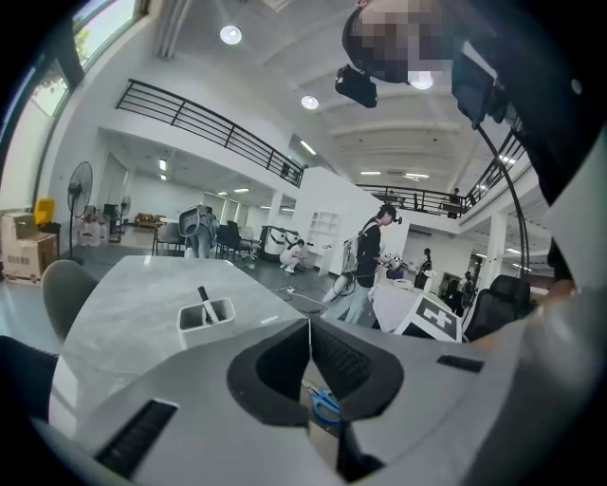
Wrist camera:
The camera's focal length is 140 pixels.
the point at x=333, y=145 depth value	5.9m
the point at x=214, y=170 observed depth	3.5m
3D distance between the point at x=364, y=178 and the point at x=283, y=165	5.5m
